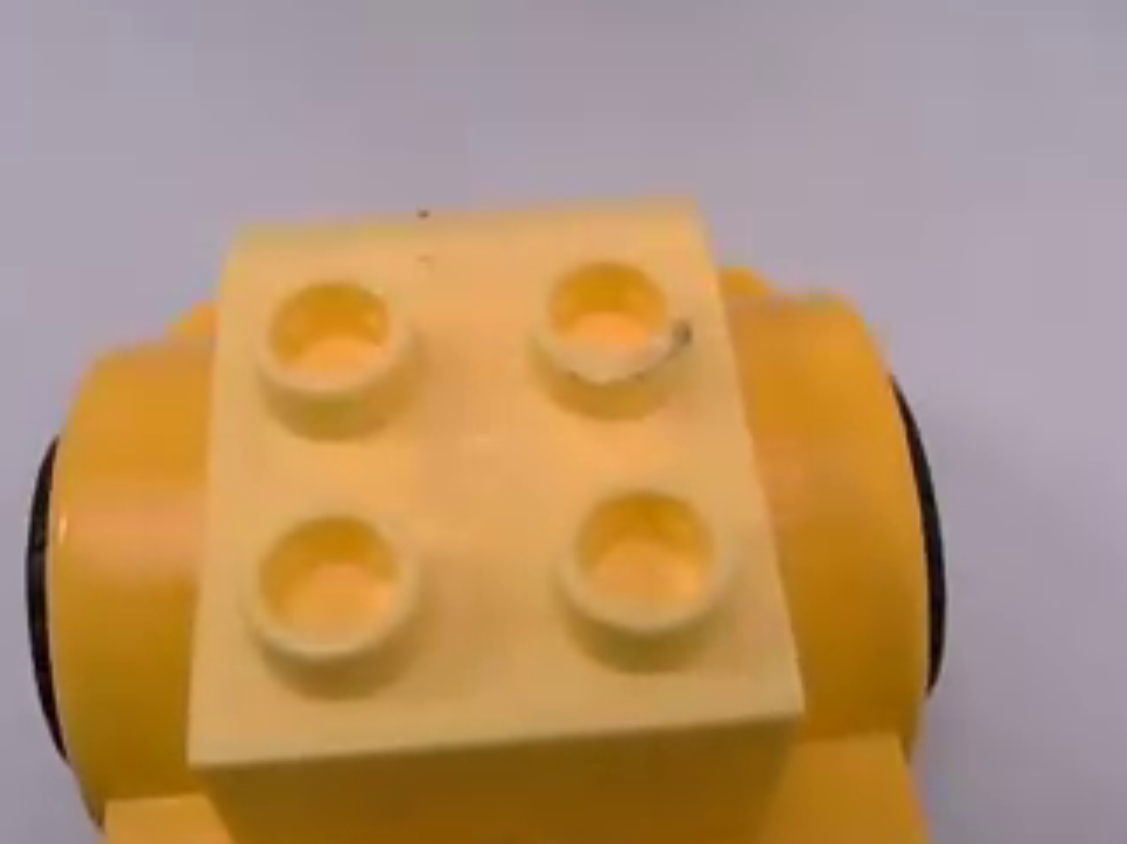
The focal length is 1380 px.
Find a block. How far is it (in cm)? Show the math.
Position in the image: (495, 639)
Endpoints: (204, 558), (769, 518)
Span in the image = √((769 − 204)² + (558 − 518)²) = 566 px
True span ≈ 3.1 cm
Distance = focal length × true span ÷ span in the image = 1380 × 3.1 ÷ 566 = 7.6 cm
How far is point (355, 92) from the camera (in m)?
0.16
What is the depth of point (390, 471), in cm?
7.9
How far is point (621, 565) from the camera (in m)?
0.07
